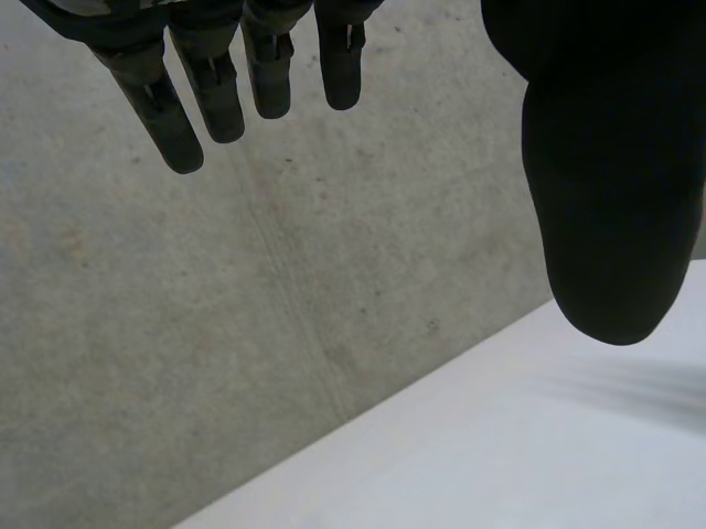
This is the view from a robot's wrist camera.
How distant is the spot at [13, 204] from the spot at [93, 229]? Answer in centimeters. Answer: 9.3 cm
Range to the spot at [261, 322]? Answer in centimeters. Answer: 65.9 cm
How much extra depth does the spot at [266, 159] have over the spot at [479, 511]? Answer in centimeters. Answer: 28.9 cm
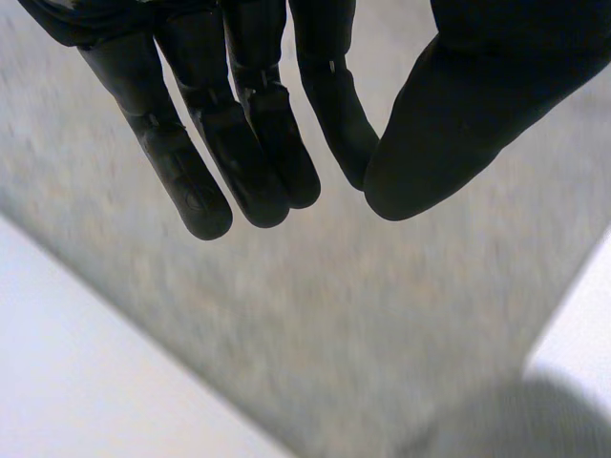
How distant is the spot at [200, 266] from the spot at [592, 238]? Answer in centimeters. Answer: 50.5 cm
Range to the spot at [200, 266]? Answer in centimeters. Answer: 49.2 cm
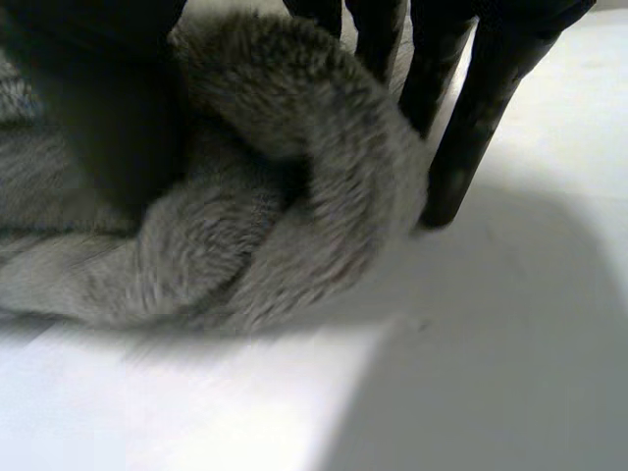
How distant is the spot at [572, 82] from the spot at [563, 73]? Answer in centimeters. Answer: 2.4 cm
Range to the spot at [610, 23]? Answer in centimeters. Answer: 39.1 cm
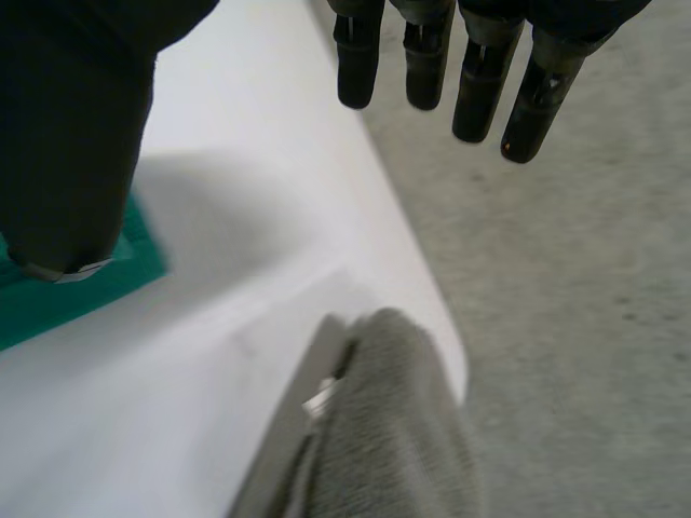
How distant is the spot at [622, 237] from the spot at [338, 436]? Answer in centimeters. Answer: 45.1 cm
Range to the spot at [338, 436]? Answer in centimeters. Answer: 21.2 cm
